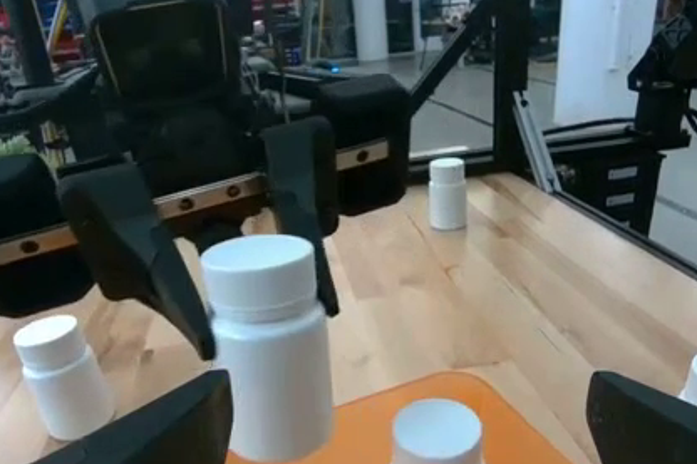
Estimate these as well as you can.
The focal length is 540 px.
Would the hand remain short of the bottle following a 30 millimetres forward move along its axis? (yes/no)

Yes.

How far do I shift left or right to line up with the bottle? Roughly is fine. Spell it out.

Left thirty-eight millimetres.

